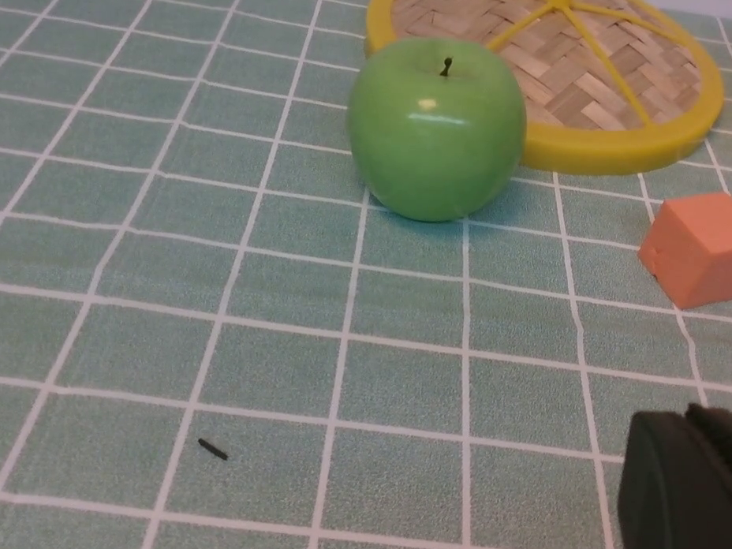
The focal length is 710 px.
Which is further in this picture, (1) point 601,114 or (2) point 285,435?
(1) point 601,114

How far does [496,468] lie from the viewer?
241mm

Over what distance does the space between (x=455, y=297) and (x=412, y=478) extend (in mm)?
87

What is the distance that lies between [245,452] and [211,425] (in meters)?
0.016

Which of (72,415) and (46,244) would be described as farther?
(46,244)

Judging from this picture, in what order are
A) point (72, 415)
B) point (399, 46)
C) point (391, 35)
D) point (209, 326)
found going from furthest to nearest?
point (391, 35), point (399, 46), point (209, 326), point (72, 415)

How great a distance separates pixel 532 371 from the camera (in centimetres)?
27.3

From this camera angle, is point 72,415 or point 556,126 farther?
point 556,126

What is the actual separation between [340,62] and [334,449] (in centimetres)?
25.9

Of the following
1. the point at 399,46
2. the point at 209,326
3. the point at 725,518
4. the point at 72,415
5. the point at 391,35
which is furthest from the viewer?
the point at 391,35

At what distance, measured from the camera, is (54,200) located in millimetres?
312

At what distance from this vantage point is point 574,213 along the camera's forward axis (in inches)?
13.64

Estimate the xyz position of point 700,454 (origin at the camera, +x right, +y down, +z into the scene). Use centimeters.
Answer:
(4.5, 2.4, 9.4)

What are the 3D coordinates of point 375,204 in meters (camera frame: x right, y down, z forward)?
(0.004, -0.033, 0.334)

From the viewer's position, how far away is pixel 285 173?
343 millimetres

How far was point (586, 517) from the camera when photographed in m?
0.232

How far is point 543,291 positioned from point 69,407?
7.45 inches

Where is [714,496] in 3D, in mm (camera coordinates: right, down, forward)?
(42, 27, 83)

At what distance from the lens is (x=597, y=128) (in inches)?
14.43

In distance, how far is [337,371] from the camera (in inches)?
10.37

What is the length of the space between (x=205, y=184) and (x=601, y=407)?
0.648ft

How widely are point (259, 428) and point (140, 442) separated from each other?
0.123ft

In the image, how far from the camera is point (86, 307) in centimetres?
27.2
